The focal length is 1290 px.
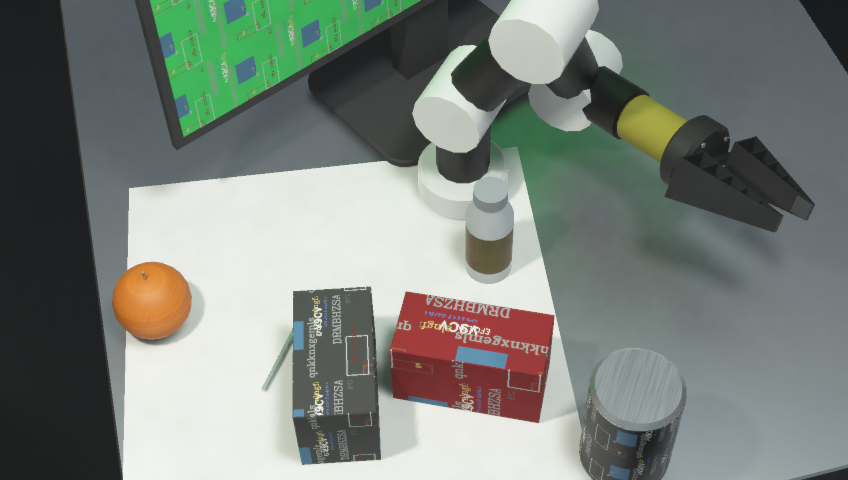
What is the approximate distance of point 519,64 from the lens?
3.391 ft

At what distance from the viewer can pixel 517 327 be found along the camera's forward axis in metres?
1.057

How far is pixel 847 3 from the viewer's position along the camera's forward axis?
2487 millimetres

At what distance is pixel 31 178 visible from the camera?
2254mm

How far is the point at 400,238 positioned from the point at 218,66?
0.237 metres

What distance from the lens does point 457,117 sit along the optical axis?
1.118 metres

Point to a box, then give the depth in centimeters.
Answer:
[335,376], 102.9 centimeters

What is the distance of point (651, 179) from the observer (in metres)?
1.253

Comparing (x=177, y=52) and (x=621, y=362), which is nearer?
(x=621, y=362)

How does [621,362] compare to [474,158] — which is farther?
[474,158]

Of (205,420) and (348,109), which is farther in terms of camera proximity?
(348,109)

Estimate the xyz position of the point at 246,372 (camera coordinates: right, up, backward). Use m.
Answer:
(-0.155, -0.116, -1.124)

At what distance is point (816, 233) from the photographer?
3.964 ft

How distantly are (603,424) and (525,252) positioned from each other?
260mm

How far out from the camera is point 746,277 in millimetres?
1179

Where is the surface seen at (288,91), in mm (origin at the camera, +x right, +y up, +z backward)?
(-141, 154, -1337)

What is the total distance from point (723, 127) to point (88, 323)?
126.0 cm

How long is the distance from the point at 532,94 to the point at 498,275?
172 millimetres
